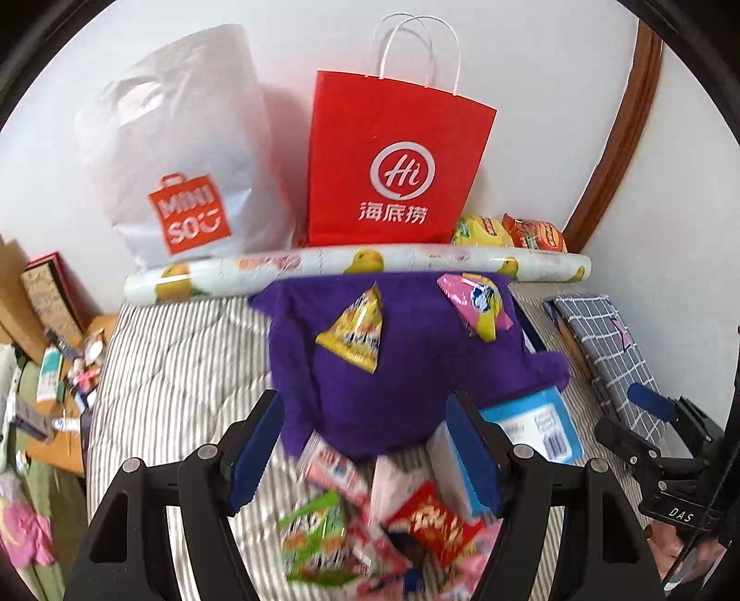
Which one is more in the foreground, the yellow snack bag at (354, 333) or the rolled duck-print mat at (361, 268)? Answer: The yellow snack bag
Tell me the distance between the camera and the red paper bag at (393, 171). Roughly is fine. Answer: Approx. 32 centimetres
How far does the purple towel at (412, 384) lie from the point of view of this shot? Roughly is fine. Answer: Approx. 31 centimetres
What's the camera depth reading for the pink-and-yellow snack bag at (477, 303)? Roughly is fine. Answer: Approx. 33 centimetres
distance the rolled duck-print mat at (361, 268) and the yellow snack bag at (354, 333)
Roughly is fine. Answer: Approx. 10 centimetres
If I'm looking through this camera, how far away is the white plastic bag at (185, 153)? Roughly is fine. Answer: Approx. 21 centimetres
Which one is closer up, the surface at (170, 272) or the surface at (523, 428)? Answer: The surface at (523, 428)
